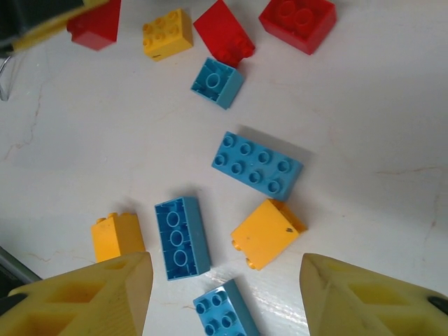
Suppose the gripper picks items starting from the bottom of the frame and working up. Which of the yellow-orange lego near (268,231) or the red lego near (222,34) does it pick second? The red lego.
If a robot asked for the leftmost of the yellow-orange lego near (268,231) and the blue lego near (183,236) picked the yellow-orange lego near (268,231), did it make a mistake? Yes.
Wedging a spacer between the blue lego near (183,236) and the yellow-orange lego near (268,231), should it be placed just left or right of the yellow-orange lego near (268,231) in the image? Left.
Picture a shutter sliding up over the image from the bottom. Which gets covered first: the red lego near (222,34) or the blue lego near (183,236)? The blue lego.
